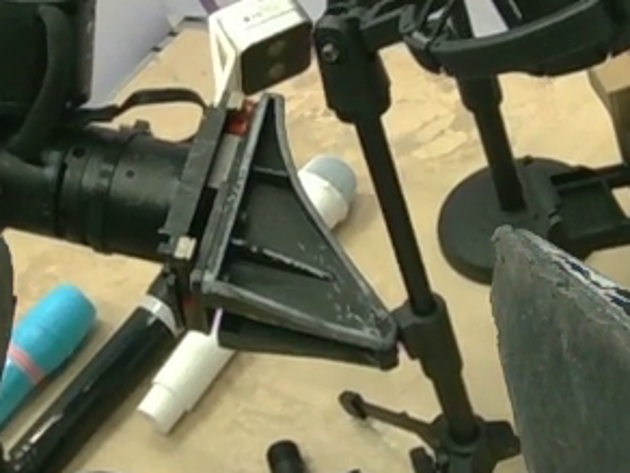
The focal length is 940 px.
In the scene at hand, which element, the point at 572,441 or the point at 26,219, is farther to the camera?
the point at 26,219

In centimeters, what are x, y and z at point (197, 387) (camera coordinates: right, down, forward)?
(-7.8, 9.7, 61.8)

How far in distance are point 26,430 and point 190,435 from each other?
0.113 m

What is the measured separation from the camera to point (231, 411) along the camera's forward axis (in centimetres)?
61.4

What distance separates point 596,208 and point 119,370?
1.130 ft

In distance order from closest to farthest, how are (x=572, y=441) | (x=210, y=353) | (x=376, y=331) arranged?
(x=572, y=441), (x=376, y=331), (x=210, y=353)

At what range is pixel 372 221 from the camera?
69.8 cm

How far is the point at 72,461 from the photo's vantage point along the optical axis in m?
0.629

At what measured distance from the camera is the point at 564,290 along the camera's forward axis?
0.383 ft

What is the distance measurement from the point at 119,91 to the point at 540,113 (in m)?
0.473

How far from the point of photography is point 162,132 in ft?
2.886

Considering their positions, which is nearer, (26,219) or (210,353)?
(26,219)

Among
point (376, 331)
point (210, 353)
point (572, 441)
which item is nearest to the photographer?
point (572, 441)

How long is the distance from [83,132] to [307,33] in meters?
0.121

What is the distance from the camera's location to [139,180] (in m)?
0.398

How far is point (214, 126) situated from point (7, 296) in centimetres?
27.3

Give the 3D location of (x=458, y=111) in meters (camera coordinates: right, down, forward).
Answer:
(0.114, -0.102, 0.758)

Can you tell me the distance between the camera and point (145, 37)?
3.483ft

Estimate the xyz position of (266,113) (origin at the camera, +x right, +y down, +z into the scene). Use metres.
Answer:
(-0.022, -0.055, 0.416)

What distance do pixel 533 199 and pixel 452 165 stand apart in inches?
10.67

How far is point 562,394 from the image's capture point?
11.8cm

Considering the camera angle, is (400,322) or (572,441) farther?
(400,322)

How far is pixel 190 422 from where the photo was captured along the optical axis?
0.619 meters
